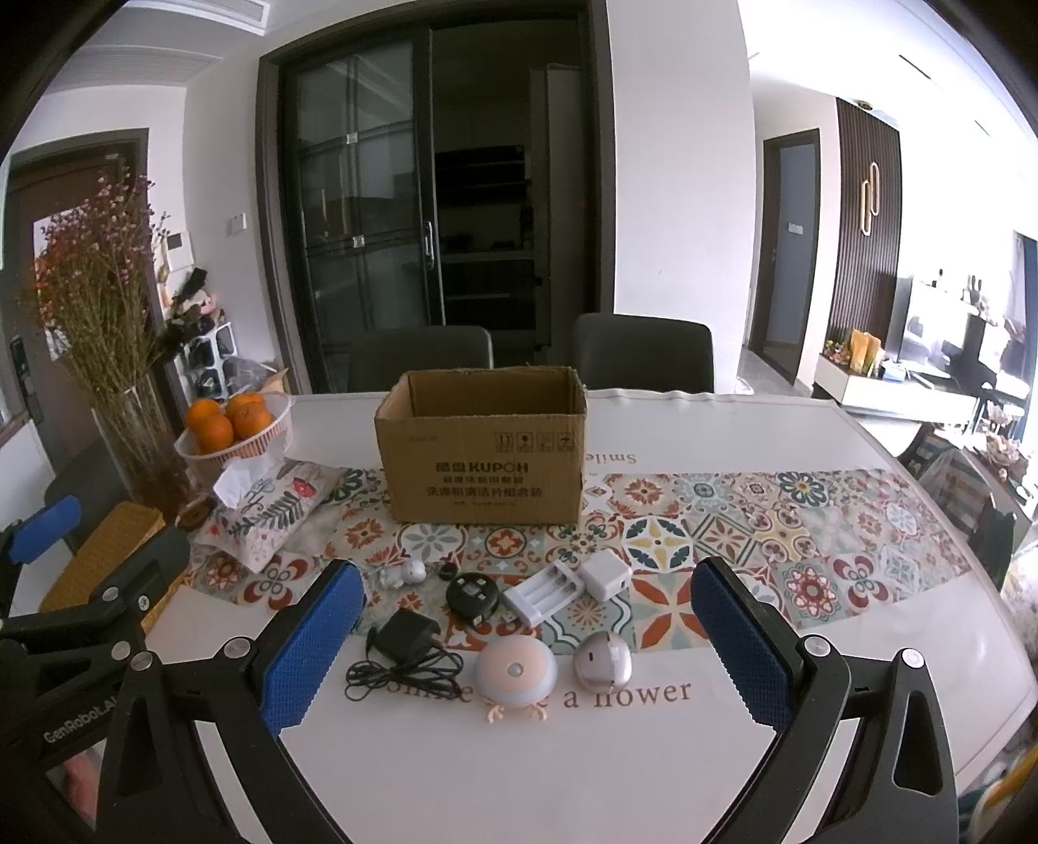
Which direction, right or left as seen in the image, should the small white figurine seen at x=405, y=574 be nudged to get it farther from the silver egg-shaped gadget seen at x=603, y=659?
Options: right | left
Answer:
left
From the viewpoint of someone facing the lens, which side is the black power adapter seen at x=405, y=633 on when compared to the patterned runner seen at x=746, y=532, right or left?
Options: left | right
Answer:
right
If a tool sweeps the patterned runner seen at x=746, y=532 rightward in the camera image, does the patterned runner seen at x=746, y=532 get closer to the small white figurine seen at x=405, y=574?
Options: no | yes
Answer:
no
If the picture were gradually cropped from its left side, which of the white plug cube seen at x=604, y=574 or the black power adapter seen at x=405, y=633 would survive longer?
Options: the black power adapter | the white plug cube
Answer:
the white plug cube
